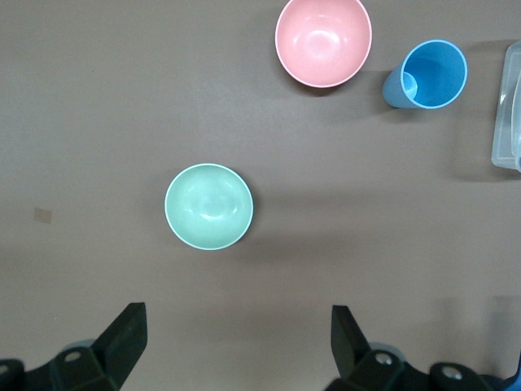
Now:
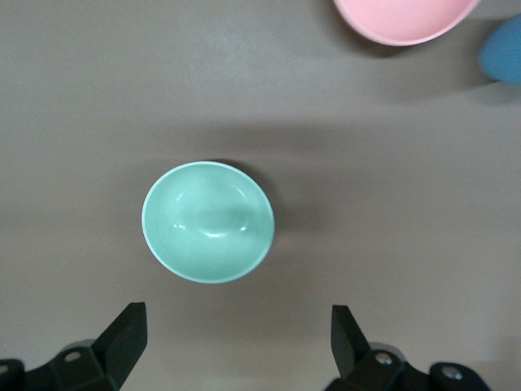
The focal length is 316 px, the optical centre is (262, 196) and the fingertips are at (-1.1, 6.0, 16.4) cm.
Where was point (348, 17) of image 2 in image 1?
[290, 71]
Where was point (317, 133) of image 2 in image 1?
[281, 145]
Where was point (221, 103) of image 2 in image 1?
[217, 128]
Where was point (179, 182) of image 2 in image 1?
[190, 179]
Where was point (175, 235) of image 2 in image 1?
[187, 218]
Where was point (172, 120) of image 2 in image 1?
[185, 140]
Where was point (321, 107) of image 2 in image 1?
[283, 129]
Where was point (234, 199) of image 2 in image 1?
[227, 192]
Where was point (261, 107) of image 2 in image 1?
[244, 130]
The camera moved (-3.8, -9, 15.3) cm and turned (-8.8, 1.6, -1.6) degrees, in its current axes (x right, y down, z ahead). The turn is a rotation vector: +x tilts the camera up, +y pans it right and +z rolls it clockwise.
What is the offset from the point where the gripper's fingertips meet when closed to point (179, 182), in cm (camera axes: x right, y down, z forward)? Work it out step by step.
Match in image 1: (190, 179)
Lens distortion: small
Without the rotation = (190, 179) rotated by (8.8, -1.6, 1.6) degrees = (180, 127)
Parallax in y = 127 − 182 = -55 px
Pixels from centre = 127 − 196 = -69 px
Depth = (focal length × move down − pixels from centre × move ahead) / parallax = (316 × (-9) − (-69) × 15.3) / (-55) = (-2844 − (-1055.7)) / (-55) = -1788.3 / (-55) = 32.5 cm
Right of the camera = (x − centre x) × depth / focal length = (179 − 262) × 32.5 / 316 = -8.5 cm
Down from the camera = (y − centre y) × depth / focal length = (182 − 196) × 32.5 / 316 = -1.4 cm
From the fingertips = (right, down, depth) − fingertips = (-8.5, -1.4, 32.5) − (-1.1, 6.0, 16.4) = (-7.4, -7.4, 16.1) cm
Between the fingers? no
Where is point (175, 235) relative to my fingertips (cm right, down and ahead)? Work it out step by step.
Match in image 1: (187, 218)
Lens distortion: small
Without the rotation = (187, 218) rotated by (8.8, -1.6, 1.6) degrees = (178, 167)
Parallax in y = 167 − 235 = -68 px
Pixels from centre = 167 − 196 = -29 px
Depth = (focal length × move down − pixels from centre × move ahead) / parallax = (316 × (-9) − (-29) × 15.3) / (-68) = (-2844 − (-443.7)) / (-68) = -2400.3 / (-68) = 35.3 cm
Right of the camera = (x − centre x) × depth / focal length = (175 − 262) × 35.3 / 316 = -9.7 cm
Down from the camera = (y − centre y) × depth / focal length = (235 − 196) × 35.3 / 316 = 4.4 cm
From the fingertips = (right, down, depth) − fingertips = (-9.7, 4.4, 35.3) − (-1.1, 6.0, 16.4) = (-8.6, -1.6, 18.9) cm
Between the fingers? no
